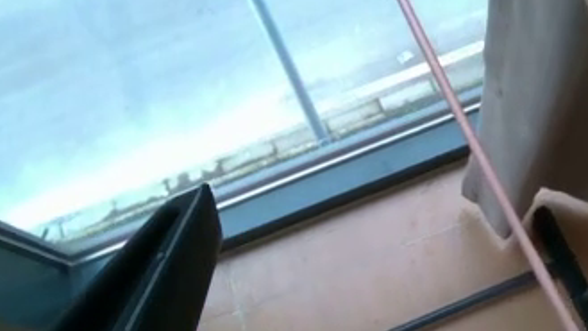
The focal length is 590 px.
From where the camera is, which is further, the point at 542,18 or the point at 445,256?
the point at 445,256

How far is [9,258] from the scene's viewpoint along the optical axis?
1155 mm

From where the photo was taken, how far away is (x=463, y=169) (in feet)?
4.03

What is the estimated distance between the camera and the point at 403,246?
1182 mm

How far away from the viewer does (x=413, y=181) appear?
48.86 inches

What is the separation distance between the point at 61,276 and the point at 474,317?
0.84m

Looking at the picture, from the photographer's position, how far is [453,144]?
3.957ft

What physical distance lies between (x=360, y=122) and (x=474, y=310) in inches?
18.21

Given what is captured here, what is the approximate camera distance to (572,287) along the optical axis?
1.04 metres

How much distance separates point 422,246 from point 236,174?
0.41 m

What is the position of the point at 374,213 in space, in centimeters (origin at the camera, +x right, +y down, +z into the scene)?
(17.3, 10.1, 122.9)

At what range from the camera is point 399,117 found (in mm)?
1254

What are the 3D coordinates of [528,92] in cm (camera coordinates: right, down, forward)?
(28.1, -9.0, 67.7)

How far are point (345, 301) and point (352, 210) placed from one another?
200 millimetres

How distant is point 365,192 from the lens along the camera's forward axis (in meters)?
1.24

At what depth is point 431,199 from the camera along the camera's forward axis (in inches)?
47.74

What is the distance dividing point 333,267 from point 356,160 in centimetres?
23.4

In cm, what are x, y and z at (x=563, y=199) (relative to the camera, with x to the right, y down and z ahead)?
(55.9, 6.6, 113.7)

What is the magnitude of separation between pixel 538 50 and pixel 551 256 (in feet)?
2.03
